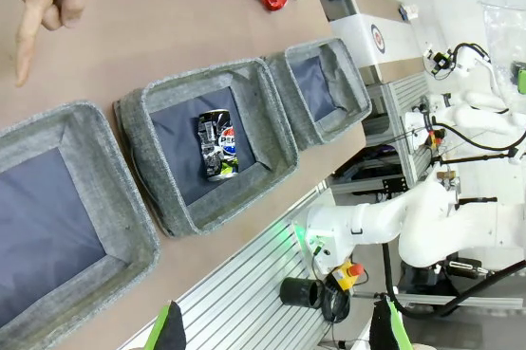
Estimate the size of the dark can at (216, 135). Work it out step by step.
True size ≈ 11.1 cm
Opposite edges: (212, 111), (224, 178)
Size in the image = √((224 - 212)² + (178 - 111)²) = 68 px
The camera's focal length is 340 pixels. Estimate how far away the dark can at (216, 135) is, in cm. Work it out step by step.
Distance from the camera = focal length · true size / size in the image = 340 · 11.1 / 68 = 55.5 cm
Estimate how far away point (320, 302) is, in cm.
93.5
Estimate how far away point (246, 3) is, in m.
0.654
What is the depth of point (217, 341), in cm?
75.9
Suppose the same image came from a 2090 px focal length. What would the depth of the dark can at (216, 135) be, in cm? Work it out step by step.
Distance from the camera = focal length · true size / size in the image = 2090 · 11.1 / 68 = 341.2 cm
